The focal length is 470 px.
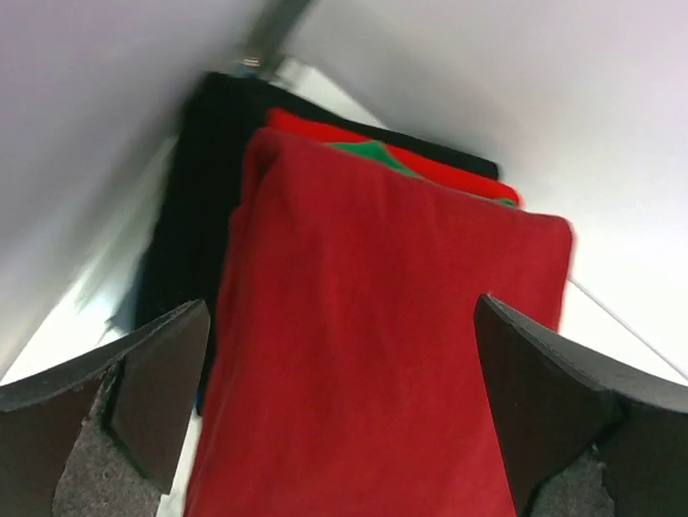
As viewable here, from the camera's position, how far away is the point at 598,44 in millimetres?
256

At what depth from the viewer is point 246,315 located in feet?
0.641

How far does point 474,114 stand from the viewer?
1.174 ft

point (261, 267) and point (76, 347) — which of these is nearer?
point (261, 267)

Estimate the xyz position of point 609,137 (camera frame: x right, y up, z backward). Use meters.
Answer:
(0.181, 0.082, -0.313)

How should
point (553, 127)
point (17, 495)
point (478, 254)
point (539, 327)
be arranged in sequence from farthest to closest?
point (553, 127) → point (478, 254) → point (539, 327) → point (17, 495)

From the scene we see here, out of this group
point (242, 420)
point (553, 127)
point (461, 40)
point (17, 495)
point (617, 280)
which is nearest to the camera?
point (17, 495)

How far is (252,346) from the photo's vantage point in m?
0.198

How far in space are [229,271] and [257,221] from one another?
0.030 metres

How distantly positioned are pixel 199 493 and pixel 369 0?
308mm

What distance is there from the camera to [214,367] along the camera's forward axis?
0.684 feet

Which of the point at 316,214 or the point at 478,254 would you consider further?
the point at 478,254

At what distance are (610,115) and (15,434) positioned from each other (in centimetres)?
33.9

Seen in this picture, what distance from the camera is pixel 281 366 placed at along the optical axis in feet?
0.673

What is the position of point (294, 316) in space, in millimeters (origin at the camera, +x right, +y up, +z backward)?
(-22, -26, -207)

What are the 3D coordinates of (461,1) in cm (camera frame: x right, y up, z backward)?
(7.1, 15.5, -27.6)

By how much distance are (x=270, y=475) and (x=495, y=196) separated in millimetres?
246

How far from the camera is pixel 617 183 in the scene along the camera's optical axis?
0.349 metres

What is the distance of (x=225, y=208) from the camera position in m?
0.292

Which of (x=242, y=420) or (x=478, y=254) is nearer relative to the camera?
(x=242, y=420)

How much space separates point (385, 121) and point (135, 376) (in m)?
0.358

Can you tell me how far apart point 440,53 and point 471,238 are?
143 mm

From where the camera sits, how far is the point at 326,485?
0.228m
